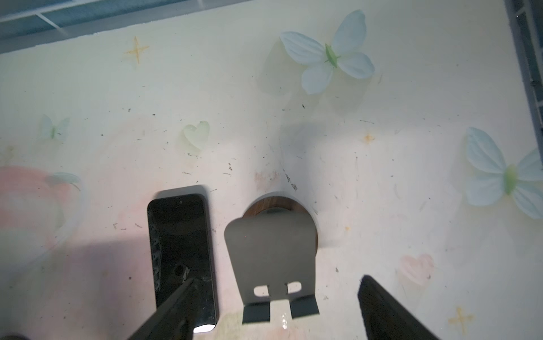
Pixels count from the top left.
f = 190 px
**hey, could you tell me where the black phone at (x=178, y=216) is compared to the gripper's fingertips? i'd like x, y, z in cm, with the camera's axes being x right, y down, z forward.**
(-11.5, -0.8, 13.3)

